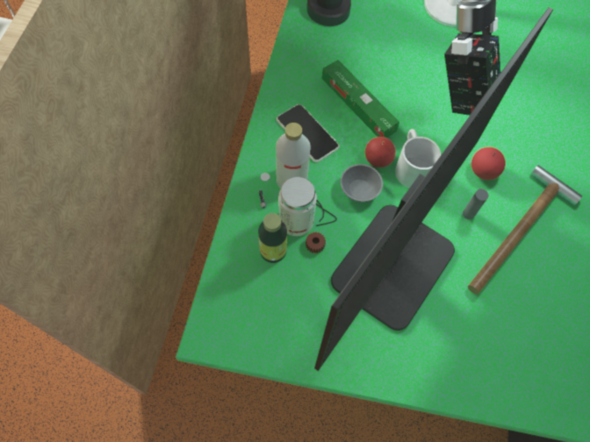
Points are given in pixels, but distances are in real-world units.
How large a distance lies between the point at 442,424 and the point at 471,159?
0.812 metres

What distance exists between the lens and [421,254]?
1.047 m

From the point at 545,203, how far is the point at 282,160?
547 millimetres

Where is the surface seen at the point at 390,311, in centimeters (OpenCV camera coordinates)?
(17.6, 16.8, 99.6)

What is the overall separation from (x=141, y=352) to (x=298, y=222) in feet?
2.185

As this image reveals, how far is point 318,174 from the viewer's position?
3.711 feet

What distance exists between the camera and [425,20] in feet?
4.368

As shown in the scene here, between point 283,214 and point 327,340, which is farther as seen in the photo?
point 283,214

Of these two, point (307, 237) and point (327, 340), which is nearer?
point (327, 340)

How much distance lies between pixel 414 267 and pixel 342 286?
0.146 m

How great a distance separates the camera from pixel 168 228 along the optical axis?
4.675ft

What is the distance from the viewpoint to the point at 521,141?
46.49 inches

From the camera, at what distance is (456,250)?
1.063m

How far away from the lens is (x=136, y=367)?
4.605 feet

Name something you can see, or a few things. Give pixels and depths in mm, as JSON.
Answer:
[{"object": "box", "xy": [472, 73], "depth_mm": 946}, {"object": "gear", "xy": [317, 238], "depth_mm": 1053}, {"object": "bottle", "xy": [272, 238], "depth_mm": 954}, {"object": "jar", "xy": [298, 205], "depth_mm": 959}]

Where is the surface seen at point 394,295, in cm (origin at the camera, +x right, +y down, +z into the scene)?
(18.7, 13.9, 101.0)

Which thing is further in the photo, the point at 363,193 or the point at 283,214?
the point at 363,193

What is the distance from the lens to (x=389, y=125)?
1146mm
